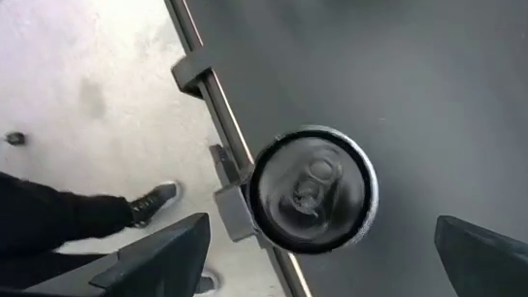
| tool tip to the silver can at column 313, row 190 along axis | 0.9 inches |
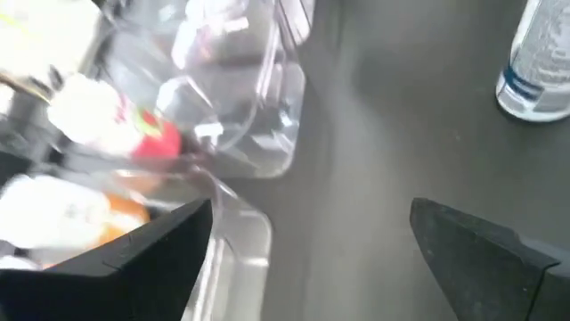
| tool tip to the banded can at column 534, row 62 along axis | 3.7 inches |
